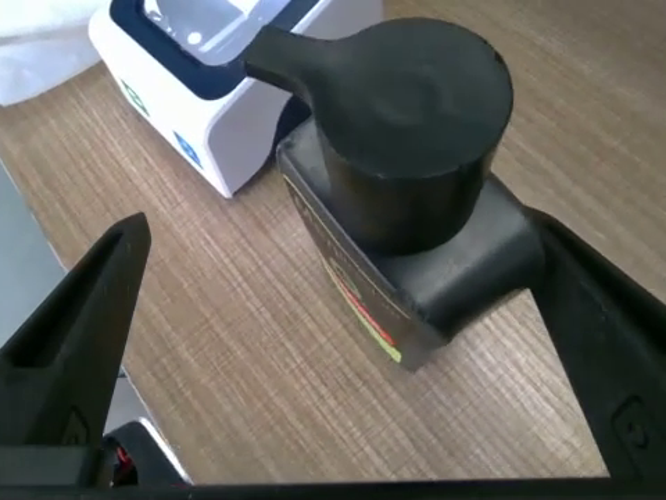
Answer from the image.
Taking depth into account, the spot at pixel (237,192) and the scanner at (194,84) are 6.2 centimeters apart.
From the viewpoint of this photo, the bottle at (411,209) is 8.0 centimeters away.
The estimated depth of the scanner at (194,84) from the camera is 18.1 centimeters.
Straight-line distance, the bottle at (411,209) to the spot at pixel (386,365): 12.8 centimeters.
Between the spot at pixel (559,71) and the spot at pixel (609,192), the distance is 6.9 centimeters.
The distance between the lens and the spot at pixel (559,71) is 23.5 centimeters.
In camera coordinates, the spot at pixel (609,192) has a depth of 21.1 centimeters.
